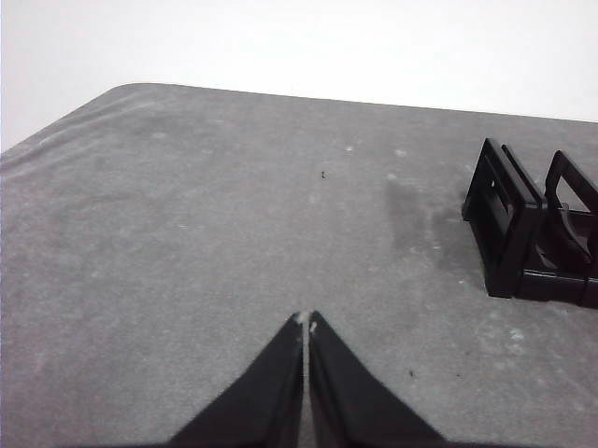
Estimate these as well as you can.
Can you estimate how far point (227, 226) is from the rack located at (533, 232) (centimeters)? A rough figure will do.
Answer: Approximately 24 cm.
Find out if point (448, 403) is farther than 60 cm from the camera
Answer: No.
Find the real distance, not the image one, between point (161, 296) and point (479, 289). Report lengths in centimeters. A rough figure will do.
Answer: Approximately 23 cm.
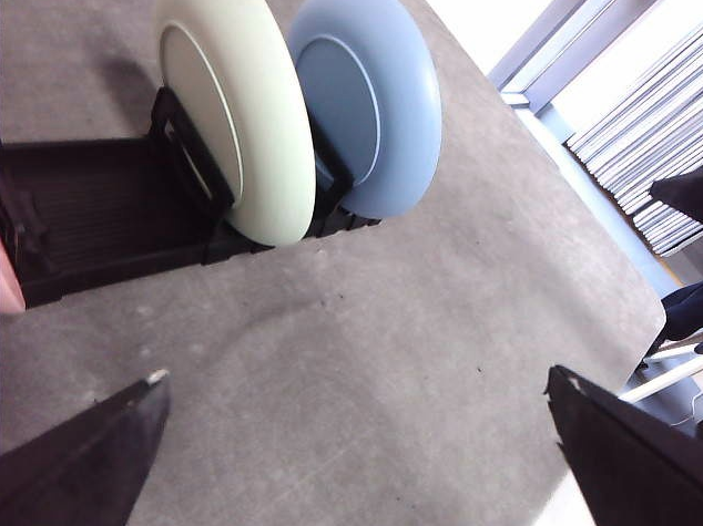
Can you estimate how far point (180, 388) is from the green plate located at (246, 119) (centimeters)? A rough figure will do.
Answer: Approximately 18 cm.
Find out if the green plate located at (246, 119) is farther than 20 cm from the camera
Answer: Yes.
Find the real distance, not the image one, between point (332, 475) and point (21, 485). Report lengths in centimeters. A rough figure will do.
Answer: Approximately 31 cm.
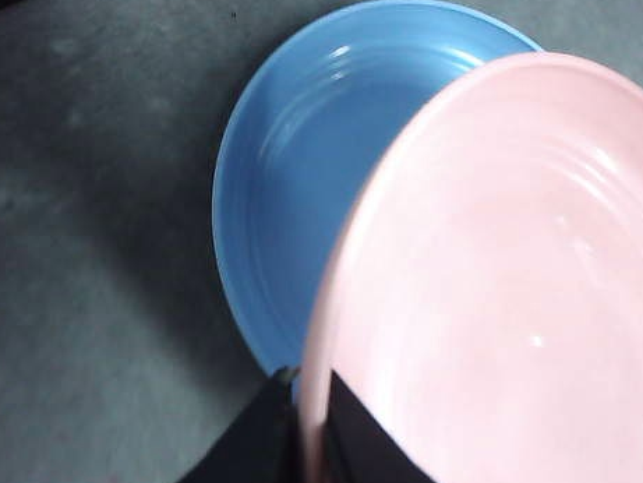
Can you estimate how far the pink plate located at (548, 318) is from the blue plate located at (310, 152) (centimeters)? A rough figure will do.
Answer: Approximately 13 cm.
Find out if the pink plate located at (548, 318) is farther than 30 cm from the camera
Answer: No.
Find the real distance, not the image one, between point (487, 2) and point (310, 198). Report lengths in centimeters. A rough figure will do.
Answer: Approximately 15 cm.
